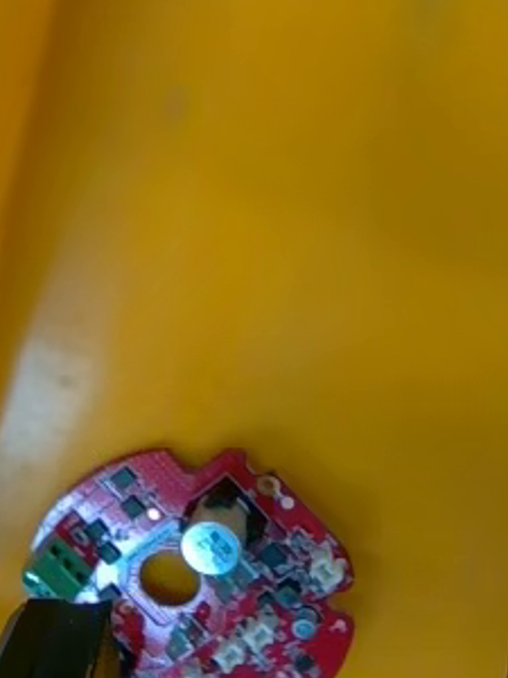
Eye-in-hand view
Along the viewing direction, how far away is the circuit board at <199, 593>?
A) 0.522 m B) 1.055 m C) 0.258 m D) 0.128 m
C
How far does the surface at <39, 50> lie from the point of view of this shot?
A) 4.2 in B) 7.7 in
B
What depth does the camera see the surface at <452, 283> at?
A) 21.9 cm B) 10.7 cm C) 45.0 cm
A
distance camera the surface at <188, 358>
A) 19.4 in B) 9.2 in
B
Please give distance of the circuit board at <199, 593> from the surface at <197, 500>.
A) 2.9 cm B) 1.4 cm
A
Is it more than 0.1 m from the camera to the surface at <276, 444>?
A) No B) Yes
B
